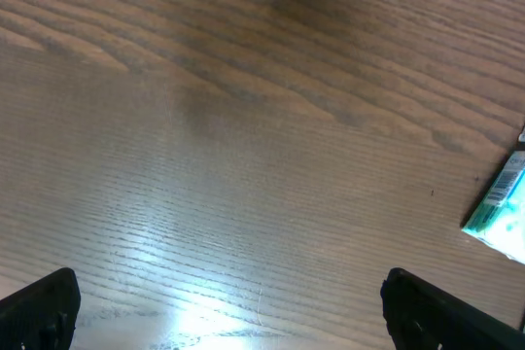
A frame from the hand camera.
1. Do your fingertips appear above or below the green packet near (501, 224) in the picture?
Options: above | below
below
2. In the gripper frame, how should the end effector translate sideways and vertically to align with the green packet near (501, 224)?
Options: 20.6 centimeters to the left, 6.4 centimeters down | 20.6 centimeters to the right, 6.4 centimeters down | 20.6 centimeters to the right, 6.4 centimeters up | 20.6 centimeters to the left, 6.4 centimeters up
20.6 centimeters to the right, 6.4 centimeters down
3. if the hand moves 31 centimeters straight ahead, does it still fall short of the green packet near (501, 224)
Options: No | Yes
No
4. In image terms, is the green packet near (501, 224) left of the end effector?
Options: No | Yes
No
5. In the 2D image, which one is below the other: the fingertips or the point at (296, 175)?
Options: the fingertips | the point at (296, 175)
the fingertips
